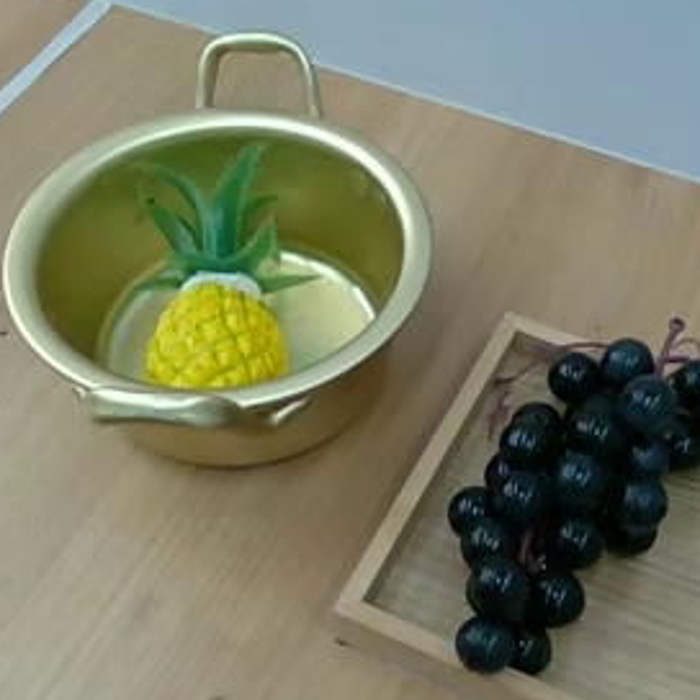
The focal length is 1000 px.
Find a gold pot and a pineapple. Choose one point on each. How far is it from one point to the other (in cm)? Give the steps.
Gold pot: pixel (353, 220), depth ≈ 45.0 cm
Pineapple: pixel (217, 340), depth ≈ 38.1 cm
Gap in the image plane ≈ 7.9 cm
Depth gap = 45.0 - 38.1 = 6.9 cm
Total distance = sqrt(gap in the image plane^2 + depth gap^2) = sqrt(7.9^2 + 6.9^2) = 10.5 cm
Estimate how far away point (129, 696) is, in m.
0.366
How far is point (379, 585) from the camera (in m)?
0.380
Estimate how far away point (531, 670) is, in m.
0.354
